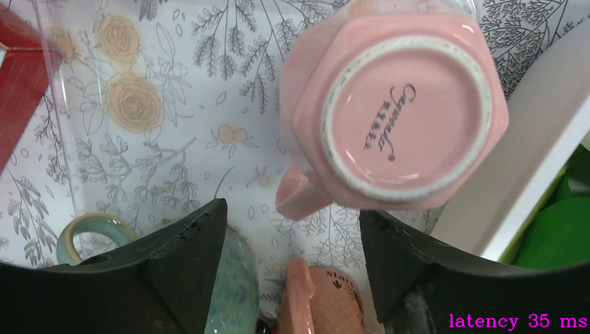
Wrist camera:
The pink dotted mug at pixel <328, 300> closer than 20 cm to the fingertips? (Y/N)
Y
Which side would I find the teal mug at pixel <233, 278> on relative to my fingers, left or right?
Left for the teal mug at pixel <233, 278>.
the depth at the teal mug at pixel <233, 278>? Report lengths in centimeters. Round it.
The depth is 19 cm.
